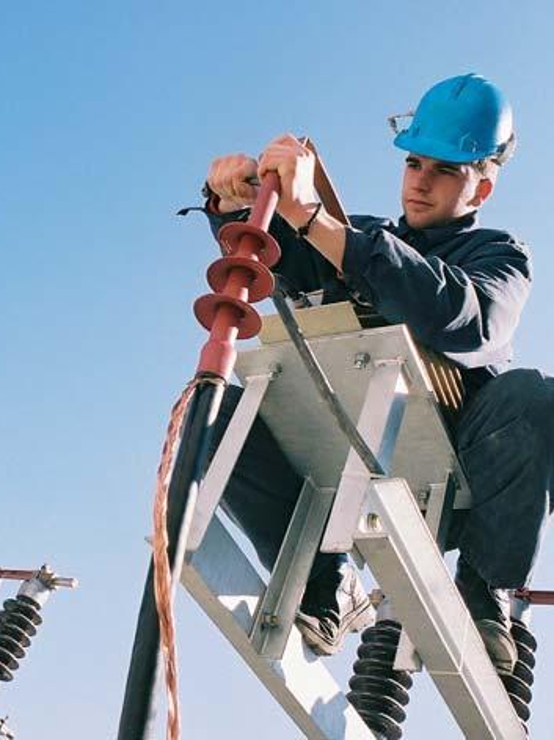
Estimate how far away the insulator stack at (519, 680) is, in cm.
331.1
